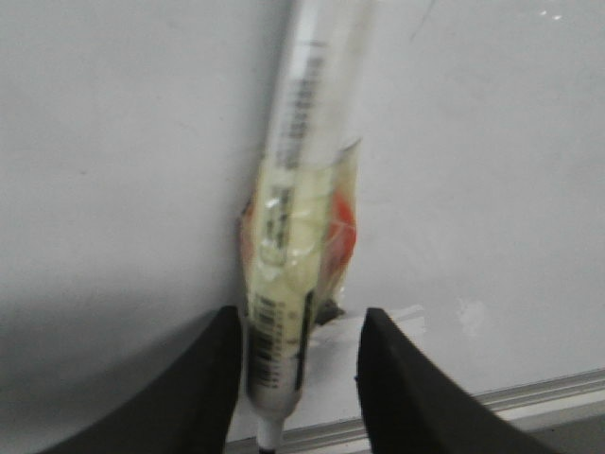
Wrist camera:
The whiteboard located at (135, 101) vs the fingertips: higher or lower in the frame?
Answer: higher
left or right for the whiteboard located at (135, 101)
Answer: left
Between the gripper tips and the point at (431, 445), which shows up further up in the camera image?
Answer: the gripper tips
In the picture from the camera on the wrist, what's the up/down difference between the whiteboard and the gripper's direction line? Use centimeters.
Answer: up 6 cm
